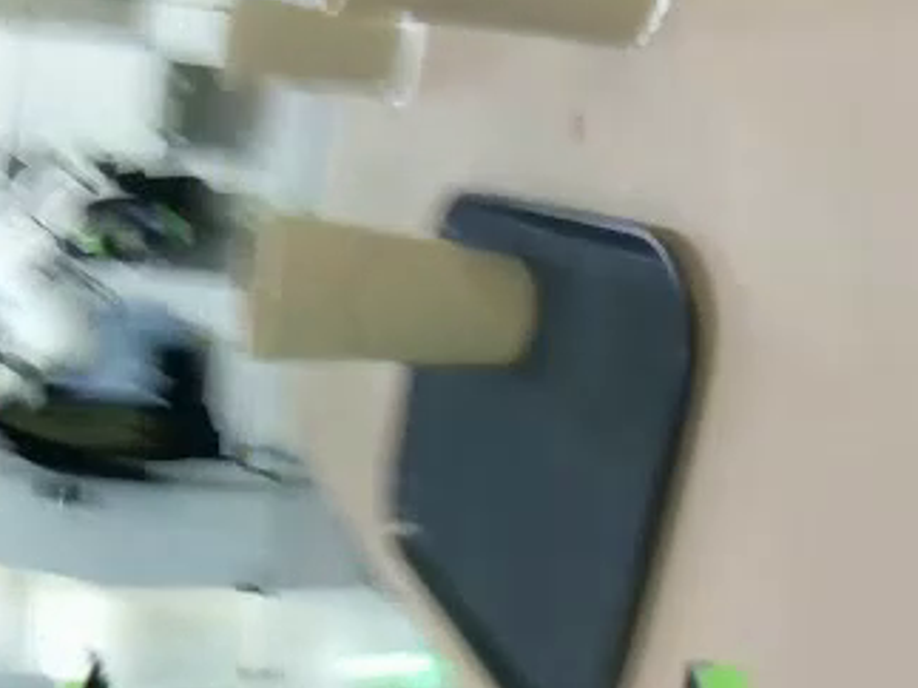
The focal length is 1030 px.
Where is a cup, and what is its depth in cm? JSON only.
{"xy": [336, 291], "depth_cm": 53.7}
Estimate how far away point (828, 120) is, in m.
0.358
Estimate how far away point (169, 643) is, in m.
0.957
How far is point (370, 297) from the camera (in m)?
0.545
